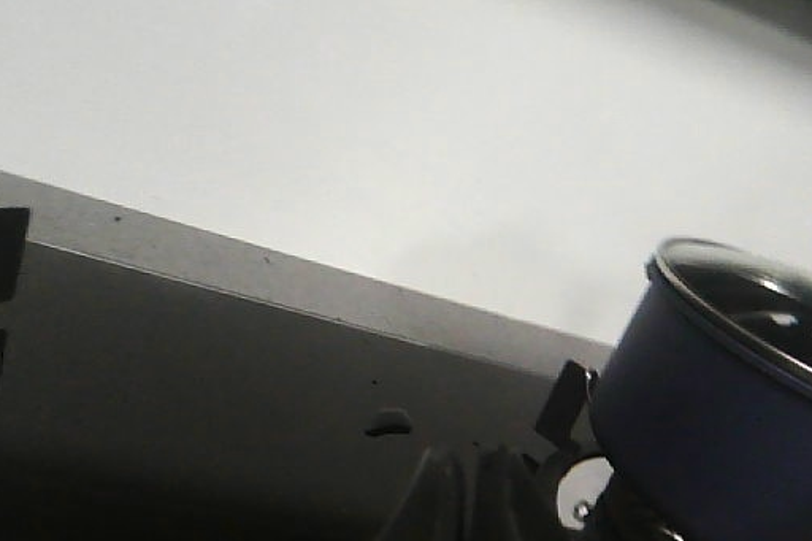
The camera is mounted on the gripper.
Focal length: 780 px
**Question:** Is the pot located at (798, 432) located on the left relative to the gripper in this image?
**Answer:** no

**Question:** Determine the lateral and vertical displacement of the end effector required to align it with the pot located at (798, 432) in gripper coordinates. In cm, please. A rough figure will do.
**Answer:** right: 12 cm, then down: 8 cm

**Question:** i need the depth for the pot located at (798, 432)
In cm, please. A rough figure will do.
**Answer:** 28 cm

